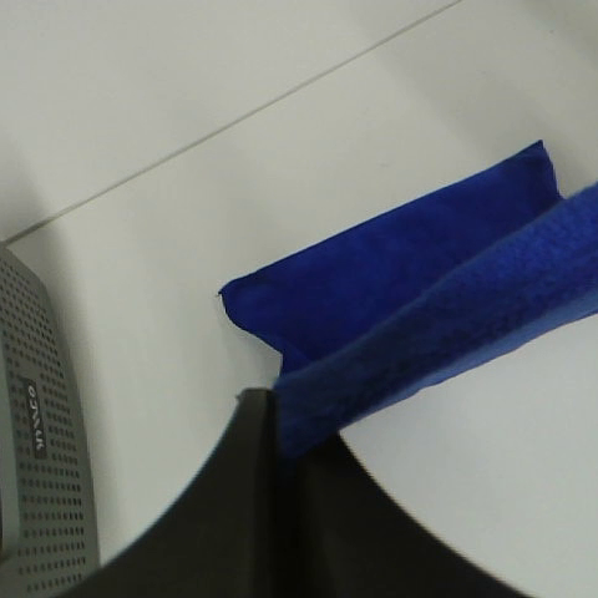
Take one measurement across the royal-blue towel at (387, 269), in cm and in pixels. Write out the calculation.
Physical size ≈ 30.4 cm
Endpoints: (251, 331), (557, 192)
Apparent size = sqrt((557 - 251)^2 + (331 - 192)^2) = 336 px
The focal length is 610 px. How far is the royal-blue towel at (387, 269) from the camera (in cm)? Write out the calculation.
Distance from the camera = focal length * physical size / apparent size = 610 * 30.4 / 336 = 55.2 cm
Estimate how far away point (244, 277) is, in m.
0.57
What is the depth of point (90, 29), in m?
0.70
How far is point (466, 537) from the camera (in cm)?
47.3
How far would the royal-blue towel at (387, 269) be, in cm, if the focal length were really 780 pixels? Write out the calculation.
Distance from the camera = focal length * physical size / apparent size = 780 * 30.4 / 336 = 70.6 cm
